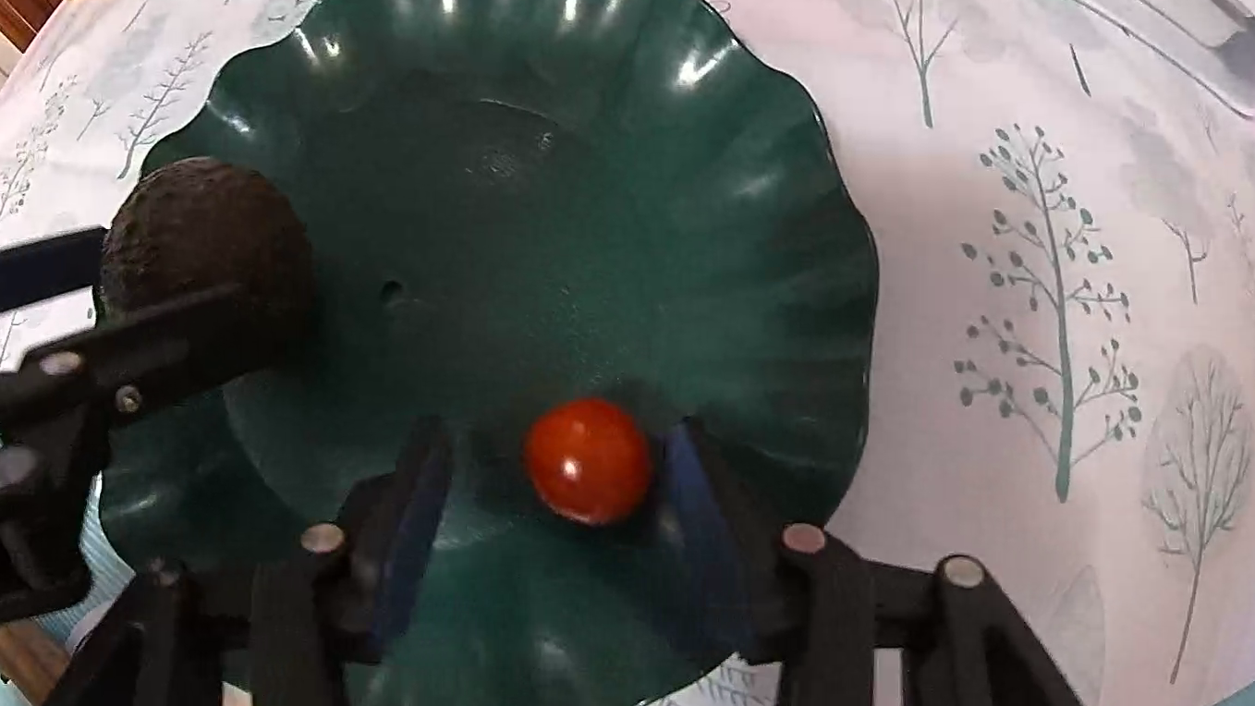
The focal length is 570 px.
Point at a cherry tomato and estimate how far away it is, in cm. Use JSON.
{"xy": [586, 453], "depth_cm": 11.1}
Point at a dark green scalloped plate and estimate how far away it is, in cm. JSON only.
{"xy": [545, 177], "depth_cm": 16.1}
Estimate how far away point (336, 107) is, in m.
0.185
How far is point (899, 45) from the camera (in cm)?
17.1
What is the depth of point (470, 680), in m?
0.105
